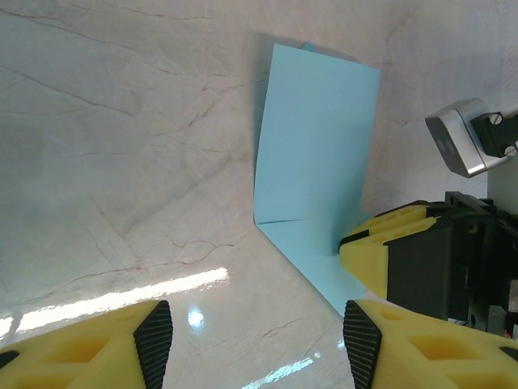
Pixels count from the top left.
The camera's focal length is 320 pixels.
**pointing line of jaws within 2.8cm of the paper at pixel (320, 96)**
no

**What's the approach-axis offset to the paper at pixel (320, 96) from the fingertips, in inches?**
5.6in

